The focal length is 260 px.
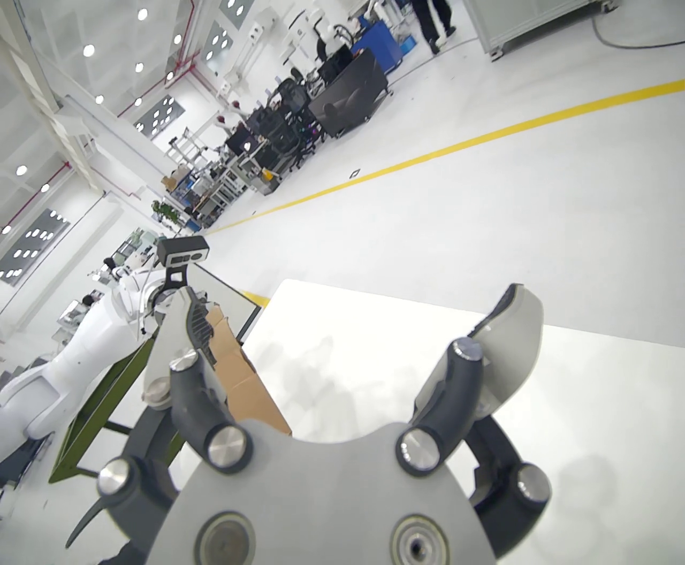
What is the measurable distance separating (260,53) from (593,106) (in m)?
6.00

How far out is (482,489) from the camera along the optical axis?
0.225ft

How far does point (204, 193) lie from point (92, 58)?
3.56m

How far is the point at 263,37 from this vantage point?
4776 mm

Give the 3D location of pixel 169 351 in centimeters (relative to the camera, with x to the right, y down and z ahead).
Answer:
(-5.8, 3.0, 8.4)

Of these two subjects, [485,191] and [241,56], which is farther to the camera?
[241,56]

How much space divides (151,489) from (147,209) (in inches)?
258.92

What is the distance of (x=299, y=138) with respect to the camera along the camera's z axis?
11.786 ft

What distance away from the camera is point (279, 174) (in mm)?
3914

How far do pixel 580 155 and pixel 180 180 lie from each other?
525.6cm

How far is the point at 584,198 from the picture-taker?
987mm

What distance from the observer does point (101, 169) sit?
4796 millimetres

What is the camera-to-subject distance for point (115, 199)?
494.0cm

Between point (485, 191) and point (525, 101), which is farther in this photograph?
point (525, 101)

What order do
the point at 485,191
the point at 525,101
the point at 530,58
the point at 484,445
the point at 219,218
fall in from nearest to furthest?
1. the point at 484,445
2. the point at 485,191
3. the point at 525,101
4. the point at 530,58
5. the point at 219,218

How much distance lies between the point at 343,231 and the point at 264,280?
0.84 m

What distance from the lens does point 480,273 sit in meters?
1.11

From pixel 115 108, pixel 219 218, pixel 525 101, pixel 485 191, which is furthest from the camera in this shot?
pixel 115 108

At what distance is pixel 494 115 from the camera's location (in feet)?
5.68

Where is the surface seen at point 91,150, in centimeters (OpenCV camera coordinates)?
(-480.4, -224.4, 459.8)

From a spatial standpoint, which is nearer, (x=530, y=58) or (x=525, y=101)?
(x=525, y=101)

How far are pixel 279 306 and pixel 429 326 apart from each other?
475mm

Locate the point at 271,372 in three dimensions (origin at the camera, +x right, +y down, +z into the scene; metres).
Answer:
(-0.160, 0.258, 0.605)
